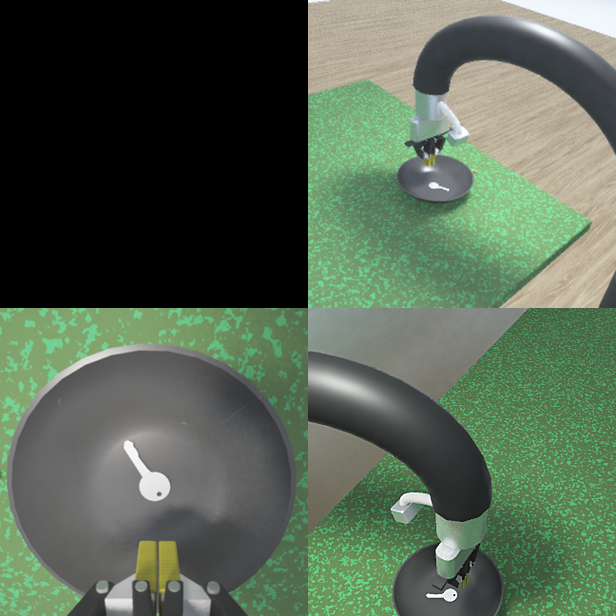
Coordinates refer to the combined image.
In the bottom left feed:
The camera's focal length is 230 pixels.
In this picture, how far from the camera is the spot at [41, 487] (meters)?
The spot at [41, 487] sits about 0.152 meters away.
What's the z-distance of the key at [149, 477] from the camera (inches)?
About 6.4 inches from the camera.
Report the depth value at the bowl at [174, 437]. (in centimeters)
Its depth is about 15.7 centimeters.
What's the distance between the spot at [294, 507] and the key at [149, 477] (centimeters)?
11.3 centimeters
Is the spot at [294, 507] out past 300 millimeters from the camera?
No.
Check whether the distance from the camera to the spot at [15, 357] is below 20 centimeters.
Yes.
